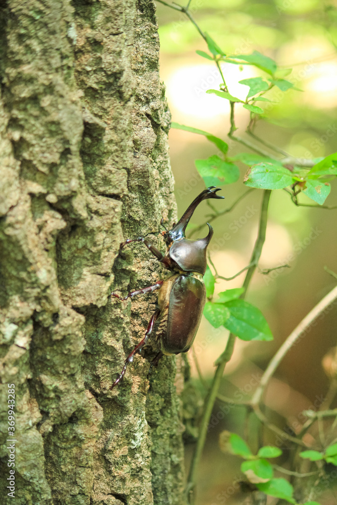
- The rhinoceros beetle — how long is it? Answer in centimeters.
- 6.5 cm
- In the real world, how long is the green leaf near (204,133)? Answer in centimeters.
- 2.5 cm
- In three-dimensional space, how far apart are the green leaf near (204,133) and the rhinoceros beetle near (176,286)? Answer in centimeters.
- 6.2 cm
